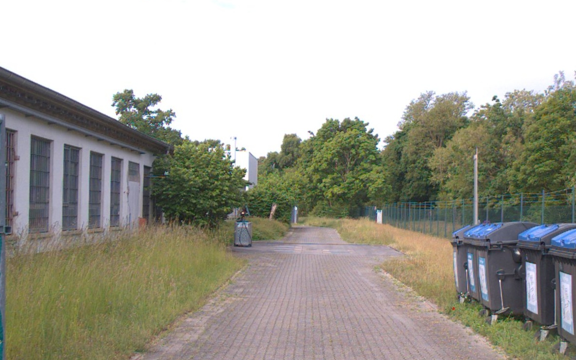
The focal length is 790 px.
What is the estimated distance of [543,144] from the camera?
60.4 metres

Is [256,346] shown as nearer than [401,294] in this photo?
Yes

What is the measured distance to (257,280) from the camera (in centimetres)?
2015

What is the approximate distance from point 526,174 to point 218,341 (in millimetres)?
55362

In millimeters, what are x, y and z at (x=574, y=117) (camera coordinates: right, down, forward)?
(22393, -4672, 61000)

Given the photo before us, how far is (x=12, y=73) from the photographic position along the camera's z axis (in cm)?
1593

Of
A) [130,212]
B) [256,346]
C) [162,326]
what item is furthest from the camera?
[130,212]

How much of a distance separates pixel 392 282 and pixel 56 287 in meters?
12.2

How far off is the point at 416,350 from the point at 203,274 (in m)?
9.28

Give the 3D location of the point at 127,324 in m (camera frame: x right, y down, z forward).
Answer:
(-2.01, 1.74, 10.05)

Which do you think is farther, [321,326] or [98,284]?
[321,326]

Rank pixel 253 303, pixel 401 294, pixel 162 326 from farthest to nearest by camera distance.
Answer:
pixel 401 294 → pixel 253 303 → pixel 162 326

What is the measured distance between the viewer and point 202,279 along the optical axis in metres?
17.3

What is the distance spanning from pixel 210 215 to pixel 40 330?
24.1m

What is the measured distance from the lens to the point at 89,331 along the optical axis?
8906 millimetres

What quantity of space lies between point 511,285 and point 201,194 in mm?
21408

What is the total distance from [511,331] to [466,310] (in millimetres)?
2588

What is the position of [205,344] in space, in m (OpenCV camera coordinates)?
(-1.01, 1.91, 9.72)

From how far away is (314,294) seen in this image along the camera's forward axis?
16797 millimetres

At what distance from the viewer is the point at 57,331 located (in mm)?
8672

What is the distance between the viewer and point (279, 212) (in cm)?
6525

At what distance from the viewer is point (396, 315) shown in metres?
12.9
